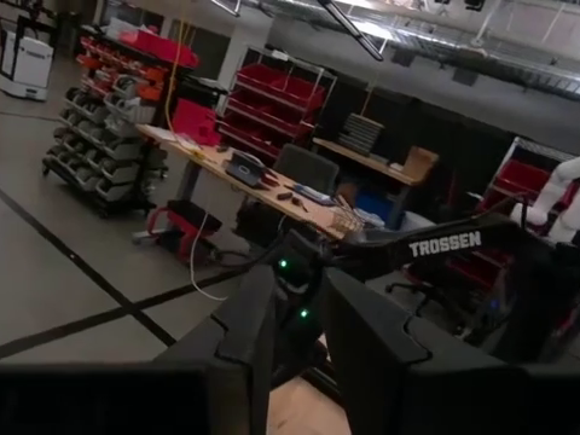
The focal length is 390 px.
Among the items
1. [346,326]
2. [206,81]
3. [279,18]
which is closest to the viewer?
[346,326]

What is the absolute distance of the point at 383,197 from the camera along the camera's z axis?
13.933ft

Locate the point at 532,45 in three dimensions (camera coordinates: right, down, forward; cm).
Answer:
(211.4, -150.7, 357.3)

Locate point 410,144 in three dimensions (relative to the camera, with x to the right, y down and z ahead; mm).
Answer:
(1312, -802, 4406)

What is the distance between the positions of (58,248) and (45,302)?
0.56 m

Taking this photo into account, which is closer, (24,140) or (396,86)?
(24,140)

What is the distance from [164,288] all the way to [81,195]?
134.1 centimetres

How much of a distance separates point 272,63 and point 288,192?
3089 millimetres

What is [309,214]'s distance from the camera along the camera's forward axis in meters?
2.12

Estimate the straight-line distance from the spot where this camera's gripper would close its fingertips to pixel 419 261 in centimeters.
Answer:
46.8

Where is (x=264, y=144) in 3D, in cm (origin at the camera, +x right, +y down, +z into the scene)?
(-31.9, -87.8, 471.6)

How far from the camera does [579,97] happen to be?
3.92 metres

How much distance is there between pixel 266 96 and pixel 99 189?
259.6cm

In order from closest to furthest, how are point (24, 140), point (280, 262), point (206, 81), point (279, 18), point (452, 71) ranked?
point (280, 262) → point (206, 81) → point (24, 140) → point (452, 71) → point (279, 18)

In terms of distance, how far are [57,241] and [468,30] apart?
154.80 inches

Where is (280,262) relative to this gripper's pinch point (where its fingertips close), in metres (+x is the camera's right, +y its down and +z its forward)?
(-0.015, 0.044, 0.441)

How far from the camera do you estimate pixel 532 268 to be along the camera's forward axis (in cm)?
55.1

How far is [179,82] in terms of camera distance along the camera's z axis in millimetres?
2793

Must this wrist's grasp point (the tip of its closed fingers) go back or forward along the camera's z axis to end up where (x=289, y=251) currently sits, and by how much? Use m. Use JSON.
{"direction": "forward", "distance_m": 0.442}

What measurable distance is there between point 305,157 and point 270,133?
76.68 inches

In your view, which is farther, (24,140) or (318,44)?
(318,44)

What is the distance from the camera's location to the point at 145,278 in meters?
2.42

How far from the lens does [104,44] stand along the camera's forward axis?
9.570ft

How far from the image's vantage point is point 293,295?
567 mm

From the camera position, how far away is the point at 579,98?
155.74 inches

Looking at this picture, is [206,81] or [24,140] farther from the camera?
[24,140]

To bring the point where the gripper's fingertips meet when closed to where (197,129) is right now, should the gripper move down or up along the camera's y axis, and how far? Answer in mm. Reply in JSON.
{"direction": "up", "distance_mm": 648}
